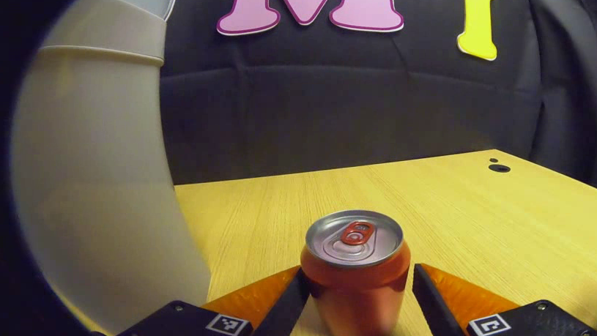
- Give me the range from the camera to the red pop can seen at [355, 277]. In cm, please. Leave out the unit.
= 10.2
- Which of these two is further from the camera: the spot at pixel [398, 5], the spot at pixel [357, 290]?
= spot at pixel [398, 5]
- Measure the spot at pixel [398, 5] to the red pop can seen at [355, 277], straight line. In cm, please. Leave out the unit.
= 52.5
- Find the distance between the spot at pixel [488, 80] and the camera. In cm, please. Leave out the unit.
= 40.5
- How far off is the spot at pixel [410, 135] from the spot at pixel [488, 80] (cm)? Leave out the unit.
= 28.0
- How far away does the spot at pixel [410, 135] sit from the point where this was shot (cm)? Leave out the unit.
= 48.2
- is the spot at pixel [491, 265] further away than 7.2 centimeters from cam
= yes
